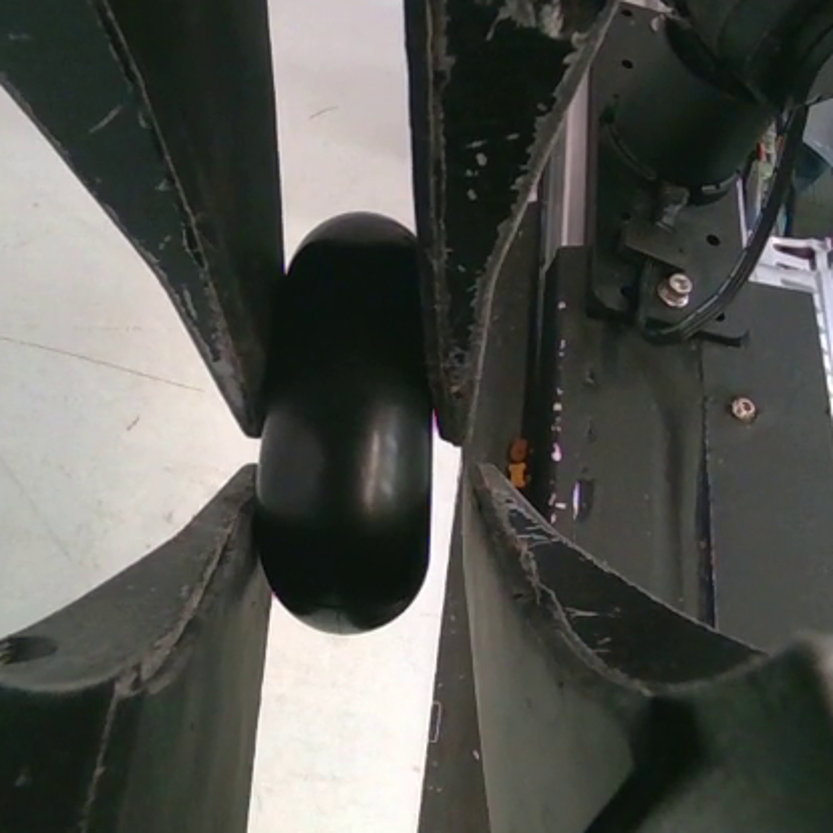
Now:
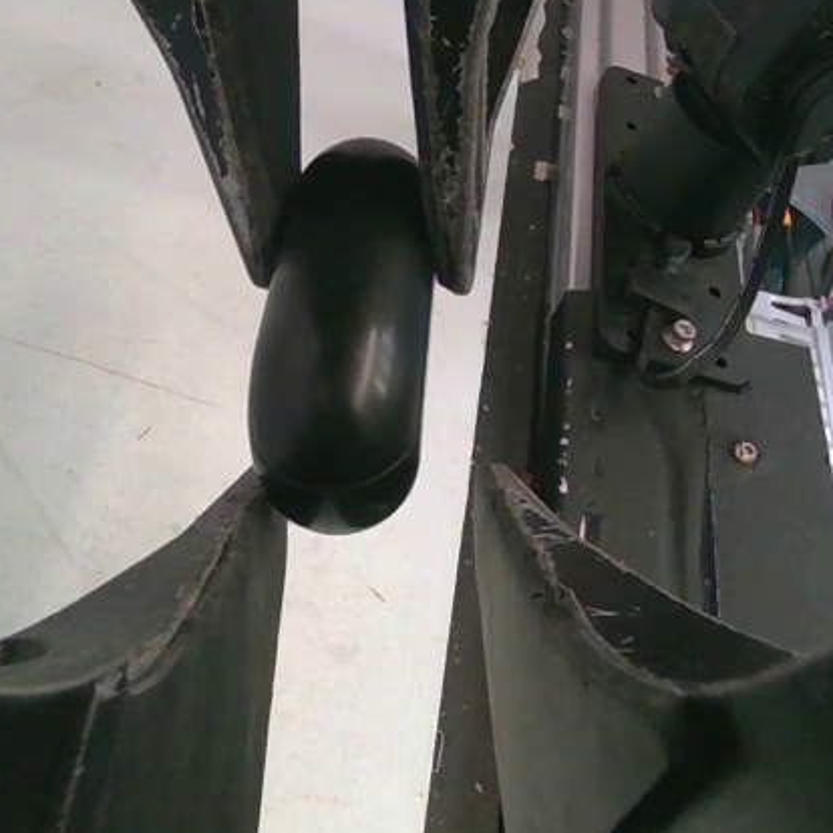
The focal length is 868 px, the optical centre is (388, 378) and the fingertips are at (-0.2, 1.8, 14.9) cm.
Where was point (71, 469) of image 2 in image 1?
[62, 465]
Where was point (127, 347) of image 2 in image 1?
[113, 336]
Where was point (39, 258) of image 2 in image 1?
[19, 248]
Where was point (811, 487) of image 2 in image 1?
[811, 441]
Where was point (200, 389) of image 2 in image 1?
[187, 374]
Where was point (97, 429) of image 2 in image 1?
[86, 423]
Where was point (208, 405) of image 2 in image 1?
[196, 391]
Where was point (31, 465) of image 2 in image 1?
[22, 464]
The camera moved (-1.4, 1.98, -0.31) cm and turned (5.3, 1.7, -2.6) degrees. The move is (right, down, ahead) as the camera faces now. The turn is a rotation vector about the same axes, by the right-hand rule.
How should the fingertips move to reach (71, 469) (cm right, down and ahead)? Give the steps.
Same point in image 1: (62, 465)
Lens distortion: small
With the camera's turn undone = (62, 465) rotated by (-5.3, -1.7, 2.6) degrees = (22, 533)
Parallax in y = 533 - 469 = 64 px
Pixels from centre = 533 - 378 = 155 px
Depth = (focal length · move down - pixels from centre · move ahead) / parallax = (868 · 1.98 - 155 · (-0.31)) / 64 = (1718.64 - (-48.05)) / 64 = 1766.69 / 64 = 27.6 cm
Right of the camera = (x - centre x) · depth / focal length = (71 - 388) · 27.6 / 868 = -10.1 cm
Down from the camera = (y - centre y) · depth / focal length = (469 - 378) · 27.6 / 868 = 2.9 cm
Offset = (right, down, depth) - fingertips = (-10.1, 2.9, 27.6) - (-0.2, 1.8, 14.9) = (-9.9, 1.1, 12.7) cm
Is that point where the fingertips would close? no
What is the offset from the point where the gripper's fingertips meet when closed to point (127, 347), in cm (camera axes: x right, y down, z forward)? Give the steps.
Same point in image 1: (113, 336)
Lens distortion: small
With the camera's turn undone = (113, 336) rotated by (-5.3, -1.7, 2.6) degrees = (85, 403)
Parallax in y = 403 - 347 = 56 px
Pixels from centre = 403 - 378 = 25 px
Depth = (focal length · move down - pixels from centre · move ahead) / parallax = (868 · 1.98 - 25 · (-0.31)) / 56 = (1718.64 - (-7.75)) / 56 = 1726.39 / 56 = 30.8 cm
Right of the camera = (x - centre x) · depth / focal length = (127 - 388) · 30.8 / 868 = -9.3 cm
Down from the camera = (y - centre y) · depth / focal length = (347 - 378) · 30.8 / 868 = -1.1 cm
Offset = (right, down, depth) - fingertips = (-9.3, -1.1, 30.8) - (-0.2, 1.8, 14.9) = (-9.1, -2.9, 15.9) cm
Is that point where the fingertips would close? no
